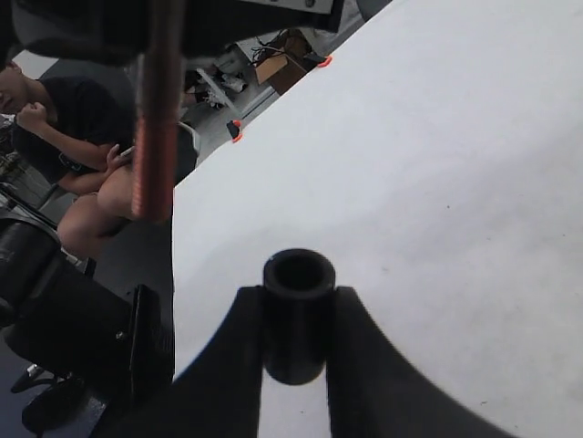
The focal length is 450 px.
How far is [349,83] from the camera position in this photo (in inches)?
21.82

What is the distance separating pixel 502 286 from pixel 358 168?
19.3cm

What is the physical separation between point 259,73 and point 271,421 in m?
2.160

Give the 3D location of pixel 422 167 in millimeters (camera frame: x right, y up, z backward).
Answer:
(107, 26, -366)

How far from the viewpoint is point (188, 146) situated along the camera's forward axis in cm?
194.9

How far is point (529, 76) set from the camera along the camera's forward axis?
1.173 ft

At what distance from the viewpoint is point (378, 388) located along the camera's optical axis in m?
0.073

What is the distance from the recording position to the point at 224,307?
1.346 ft

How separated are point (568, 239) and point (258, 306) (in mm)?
218

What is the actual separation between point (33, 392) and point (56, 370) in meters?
0.100

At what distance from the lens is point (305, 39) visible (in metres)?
2.234

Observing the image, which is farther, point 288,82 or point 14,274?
point 288,82

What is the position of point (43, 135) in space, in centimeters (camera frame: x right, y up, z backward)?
(-86.6, 22.3, -156.4)

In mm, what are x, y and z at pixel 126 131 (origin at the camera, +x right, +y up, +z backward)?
(-631, 258, -1705)

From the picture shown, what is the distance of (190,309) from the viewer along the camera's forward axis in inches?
17.49

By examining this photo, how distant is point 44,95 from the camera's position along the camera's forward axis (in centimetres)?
155.6

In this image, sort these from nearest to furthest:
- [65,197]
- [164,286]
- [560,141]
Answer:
1. [560,141]
2. [164,286]
3. [65,197]

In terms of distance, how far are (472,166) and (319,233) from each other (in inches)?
5.41

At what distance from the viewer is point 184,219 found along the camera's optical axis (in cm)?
59.7

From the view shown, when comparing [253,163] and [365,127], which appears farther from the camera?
[253,163]

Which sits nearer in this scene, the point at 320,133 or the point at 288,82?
the point at 320,133

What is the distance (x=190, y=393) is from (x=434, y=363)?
0.699 feet

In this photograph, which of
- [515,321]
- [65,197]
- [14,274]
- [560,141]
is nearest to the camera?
[515,321]
